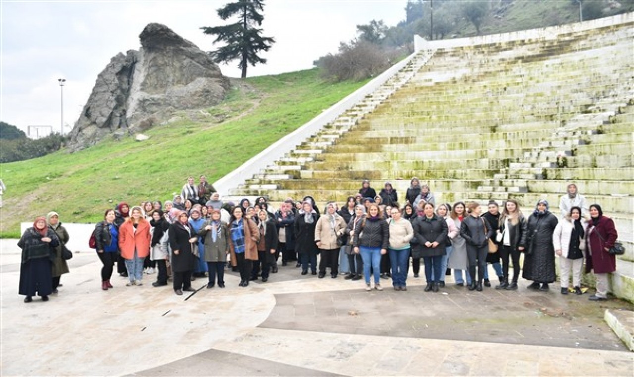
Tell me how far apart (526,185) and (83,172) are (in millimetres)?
17522

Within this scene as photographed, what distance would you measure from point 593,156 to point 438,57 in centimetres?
1587

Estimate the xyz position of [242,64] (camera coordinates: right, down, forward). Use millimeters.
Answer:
(-6373, -10679, 41031)

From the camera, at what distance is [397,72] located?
974 inches

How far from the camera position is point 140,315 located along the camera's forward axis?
22.4 ft

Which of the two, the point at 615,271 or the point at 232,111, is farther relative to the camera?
the point at 232,111

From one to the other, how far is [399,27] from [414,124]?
48.8m

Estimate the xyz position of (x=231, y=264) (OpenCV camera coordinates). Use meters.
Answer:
(-1.75, 1.55, 9.77)

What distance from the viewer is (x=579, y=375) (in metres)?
4.41

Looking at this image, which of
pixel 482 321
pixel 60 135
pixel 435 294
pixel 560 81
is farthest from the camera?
pixel 60 135

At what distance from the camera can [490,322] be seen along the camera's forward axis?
19.9ft

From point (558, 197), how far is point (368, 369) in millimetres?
7968

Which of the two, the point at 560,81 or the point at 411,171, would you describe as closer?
the point at 411,171

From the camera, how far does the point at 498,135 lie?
14539mm

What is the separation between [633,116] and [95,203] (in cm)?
1645

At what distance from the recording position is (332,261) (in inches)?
360

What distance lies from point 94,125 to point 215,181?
770 inches

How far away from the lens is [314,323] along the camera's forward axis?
20.3 ft

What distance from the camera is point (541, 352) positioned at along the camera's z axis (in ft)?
16.4

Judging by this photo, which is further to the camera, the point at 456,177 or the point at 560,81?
the point at 560,81

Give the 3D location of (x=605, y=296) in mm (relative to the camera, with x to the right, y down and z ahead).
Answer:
(4220, 1583, 6973)

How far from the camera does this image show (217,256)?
27.7 feet

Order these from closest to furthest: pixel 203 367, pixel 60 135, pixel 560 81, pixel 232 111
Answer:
pixel 203 367 < pixel 560 81 < pixel 232 111 < pixel 60 135
